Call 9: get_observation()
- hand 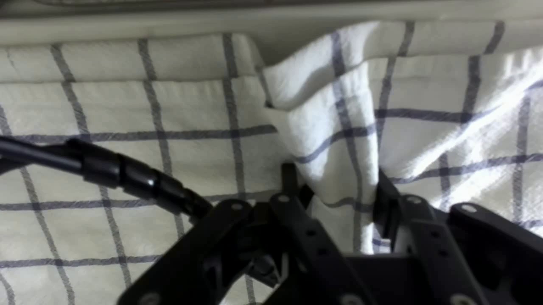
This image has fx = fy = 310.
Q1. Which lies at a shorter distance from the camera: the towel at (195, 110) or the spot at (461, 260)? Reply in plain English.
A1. The spot at (461, 260) is the nearer one.

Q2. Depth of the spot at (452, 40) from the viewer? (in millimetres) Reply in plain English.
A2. 135 mm, roughly.

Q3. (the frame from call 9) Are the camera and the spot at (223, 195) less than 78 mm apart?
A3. no

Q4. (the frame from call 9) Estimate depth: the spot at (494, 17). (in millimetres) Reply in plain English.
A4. Depth: 131 mm.

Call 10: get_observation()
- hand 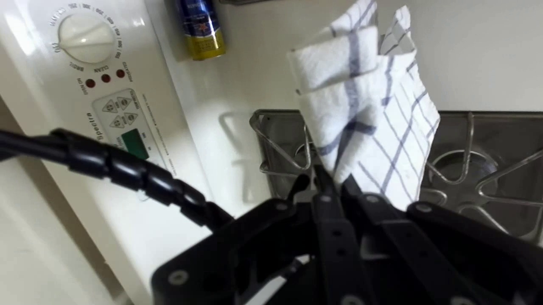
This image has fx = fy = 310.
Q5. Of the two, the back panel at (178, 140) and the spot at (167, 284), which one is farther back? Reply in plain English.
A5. It would be the back panel at (178, 140).

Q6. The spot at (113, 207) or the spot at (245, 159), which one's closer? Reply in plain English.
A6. Closer: the spot at (113, 207)

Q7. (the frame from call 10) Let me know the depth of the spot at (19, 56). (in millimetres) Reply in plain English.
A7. The spot at (19, 56) sits about 294 mm away.

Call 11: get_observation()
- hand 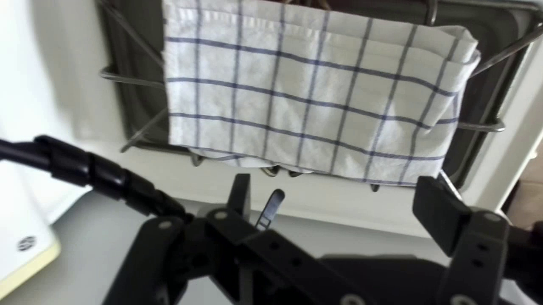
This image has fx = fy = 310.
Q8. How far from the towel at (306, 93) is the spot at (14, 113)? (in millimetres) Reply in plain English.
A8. It's about 316 mm.

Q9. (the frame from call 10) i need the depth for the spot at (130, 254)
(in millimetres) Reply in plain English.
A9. That's 440 mm.

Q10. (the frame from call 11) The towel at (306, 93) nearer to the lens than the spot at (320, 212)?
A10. yes

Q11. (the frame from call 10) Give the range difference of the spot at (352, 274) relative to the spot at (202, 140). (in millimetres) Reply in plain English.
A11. That's about -477 mm.

